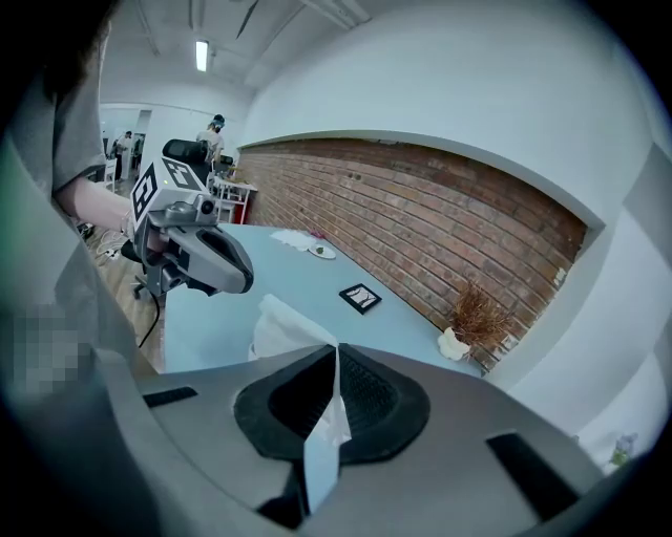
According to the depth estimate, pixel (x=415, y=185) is 641 millimeters from the camera.
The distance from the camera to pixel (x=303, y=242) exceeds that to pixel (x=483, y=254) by 354 millimeters.
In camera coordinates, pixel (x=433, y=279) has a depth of 614 millimeters.
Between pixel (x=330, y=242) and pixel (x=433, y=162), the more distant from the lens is pixel (x=330, y=242).
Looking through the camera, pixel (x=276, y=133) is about 1356 millimeters away.
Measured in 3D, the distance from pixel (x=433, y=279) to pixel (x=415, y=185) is 434 millimeters.
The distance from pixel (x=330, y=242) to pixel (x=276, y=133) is 1466 millimeters.
